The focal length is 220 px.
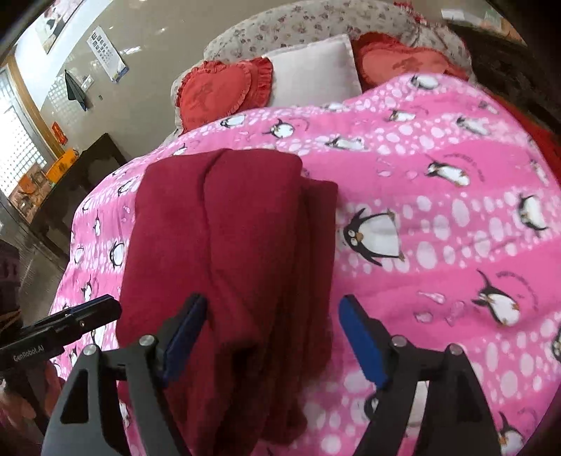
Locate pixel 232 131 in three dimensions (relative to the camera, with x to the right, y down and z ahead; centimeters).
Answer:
(-6.6, -19.0, 34.0)

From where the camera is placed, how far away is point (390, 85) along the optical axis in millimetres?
258

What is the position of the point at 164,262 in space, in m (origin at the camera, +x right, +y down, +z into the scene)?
(-0.087, 0.018, 0.159)

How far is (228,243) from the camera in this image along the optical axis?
129 mm

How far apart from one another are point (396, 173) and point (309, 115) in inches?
7.84

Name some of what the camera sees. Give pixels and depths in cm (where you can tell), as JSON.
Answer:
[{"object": "dark table", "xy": [77, 172]}, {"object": "white pillow", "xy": [312, 74], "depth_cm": 49.6}, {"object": "garment", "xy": [228, 239], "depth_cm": 13.1}]

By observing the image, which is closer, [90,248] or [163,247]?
[163,247]

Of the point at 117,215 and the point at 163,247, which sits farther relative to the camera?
the point at 117,215

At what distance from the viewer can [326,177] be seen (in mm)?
194

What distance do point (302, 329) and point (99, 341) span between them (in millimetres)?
306

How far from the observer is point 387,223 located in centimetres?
16.4

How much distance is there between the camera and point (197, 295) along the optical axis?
0.108 meters

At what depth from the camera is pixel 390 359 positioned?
0.212 ft

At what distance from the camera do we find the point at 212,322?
11.0 cm

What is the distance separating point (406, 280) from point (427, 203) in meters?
0.068

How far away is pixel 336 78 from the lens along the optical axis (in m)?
0.492

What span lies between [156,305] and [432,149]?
0.315 metres

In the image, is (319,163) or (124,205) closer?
(319,163)
